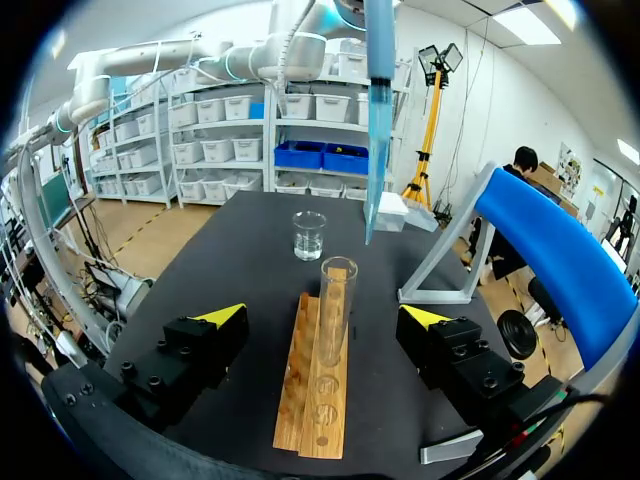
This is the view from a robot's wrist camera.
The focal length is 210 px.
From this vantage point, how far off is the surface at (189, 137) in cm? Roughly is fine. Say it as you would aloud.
Two hundred eight centimetres

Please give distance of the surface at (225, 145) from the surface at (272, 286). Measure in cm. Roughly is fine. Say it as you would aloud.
One hundred eighty-nine centimetres

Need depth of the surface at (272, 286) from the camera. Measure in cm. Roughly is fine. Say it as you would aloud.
Thirty-six centimetres

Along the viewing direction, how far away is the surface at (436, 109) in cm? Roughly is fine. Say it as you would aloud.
One hundred thirty-six centimetres

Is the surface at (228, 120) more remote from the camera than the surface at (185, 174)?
No

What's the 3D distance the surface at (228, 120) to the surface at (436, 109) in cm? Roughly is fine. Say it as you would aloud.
One hundred eighty-six centimetres

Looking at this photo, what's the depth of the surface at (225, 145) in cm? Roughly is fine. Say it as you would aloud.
One hundred seventy-six centimetres

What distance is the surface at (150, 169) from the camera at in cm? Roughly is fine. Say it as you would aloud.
One hundred eighty-five centimetres

